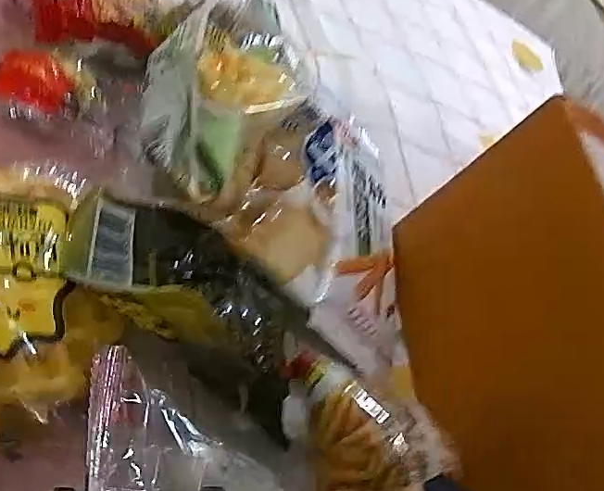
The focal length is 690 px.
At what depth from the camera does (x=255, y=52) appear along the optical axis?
25.0cm

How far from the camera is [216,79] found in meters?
0.221

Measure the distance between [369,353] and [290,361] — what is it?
0.065 m

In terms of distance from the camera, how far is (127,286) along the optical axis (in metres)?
0.199

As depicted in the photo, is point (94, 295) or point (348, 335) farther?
point (348, 335)

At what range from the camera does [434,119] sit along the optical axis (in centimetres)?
43.0

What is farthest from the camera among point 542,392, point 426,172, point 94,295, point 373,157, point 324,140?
point 426,172

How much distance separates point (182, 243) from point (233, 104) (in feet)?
0.157

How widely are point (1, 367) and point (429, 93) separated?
1.160 feet

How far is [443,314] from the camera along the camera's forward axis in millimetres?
290

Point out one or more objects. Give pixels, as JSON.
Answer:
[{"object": "clear plastic packet", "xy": [144, 464]}]

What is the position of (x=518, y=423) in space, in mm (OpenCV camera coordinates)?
(83, 63, 245)

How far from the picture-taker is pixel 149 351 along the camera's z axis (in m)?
0.203

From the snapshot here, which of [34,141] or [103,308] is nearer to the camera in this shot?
[103,308]

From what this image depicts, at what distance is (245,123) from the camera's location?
0.218 metres

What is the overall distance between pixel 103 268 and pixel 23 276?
25 mm

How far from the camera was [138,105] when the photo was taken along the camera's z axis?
0.242m

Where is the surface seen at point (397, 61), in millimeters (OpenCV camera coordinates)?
(66, -121, 444)
